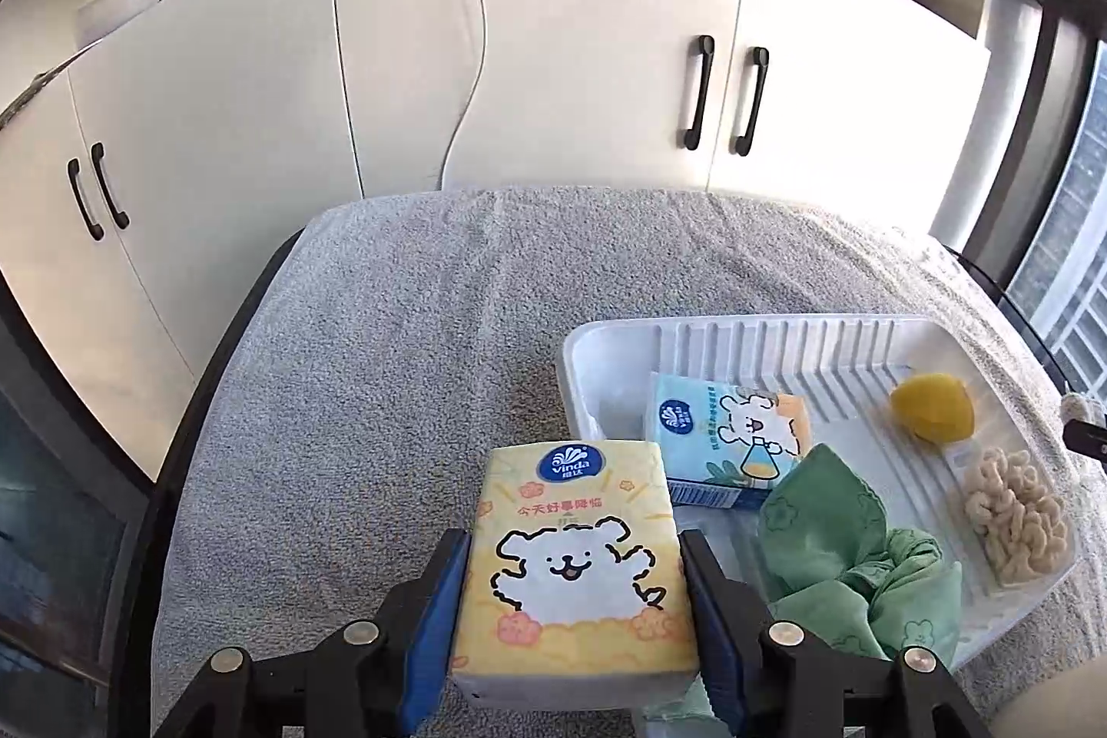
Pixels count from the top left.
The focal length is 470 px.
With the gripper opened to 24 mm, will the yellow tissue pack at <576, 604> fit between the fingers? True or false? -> false
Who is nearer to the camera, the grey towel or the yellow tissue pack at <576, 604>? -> the yellow tissue pack
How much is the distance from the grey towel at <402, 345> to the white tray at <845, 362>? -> about 258 mm
